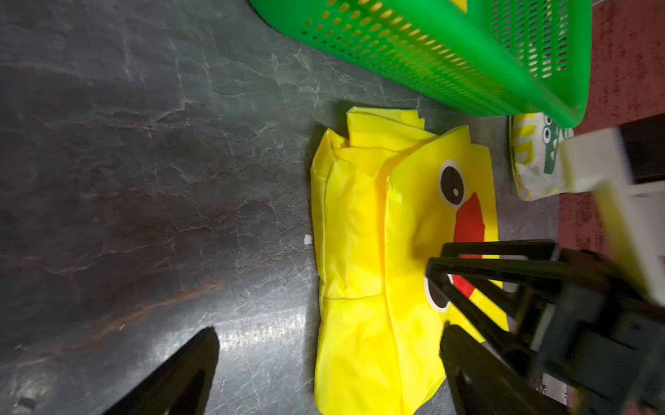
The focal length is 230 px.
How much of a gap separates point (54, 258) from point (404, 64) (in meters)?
0.22

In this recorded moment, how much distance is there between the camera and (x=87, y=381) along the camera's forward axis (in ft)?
0.35

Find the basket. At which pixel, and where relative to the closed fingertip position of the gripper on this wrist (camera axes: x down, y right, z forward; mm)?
[431,54], offset (-140, 64, 51)

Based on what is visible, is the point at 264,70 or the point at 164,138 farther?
the point at 264,70

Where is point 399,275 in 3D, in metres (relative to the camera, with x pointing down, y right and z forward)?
(0.056, 0.059, 0.198)

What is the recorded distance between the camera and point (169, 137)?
0.407 feet

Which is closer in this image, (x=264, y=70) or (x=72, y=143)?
(x=72, y=143)

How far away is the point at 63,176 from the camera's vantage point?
10.2 cm

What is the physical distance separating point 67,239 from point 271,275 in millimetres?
98

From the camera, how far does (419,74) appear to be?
0.593ft

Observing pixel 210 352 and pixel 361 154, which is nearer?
pixel 210 352

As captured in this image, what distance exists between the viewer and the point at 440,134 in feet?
0.88

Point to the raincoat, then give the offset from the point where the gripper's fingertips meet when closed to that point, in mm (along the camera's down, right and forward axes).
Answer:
(360, 251), offset (-18, 22, 78)

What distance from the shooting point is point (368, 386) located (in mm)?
178

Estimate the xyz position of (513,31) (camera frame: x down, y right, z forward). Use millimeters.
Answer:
(-201, 227, 287)

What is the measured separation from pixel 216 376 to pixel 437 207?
222 mm

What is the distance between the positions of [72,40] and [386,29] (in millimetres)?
148

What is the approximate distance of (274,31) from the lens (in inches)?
6.15

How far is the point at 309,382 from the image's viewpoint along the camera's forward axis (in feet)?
0.56
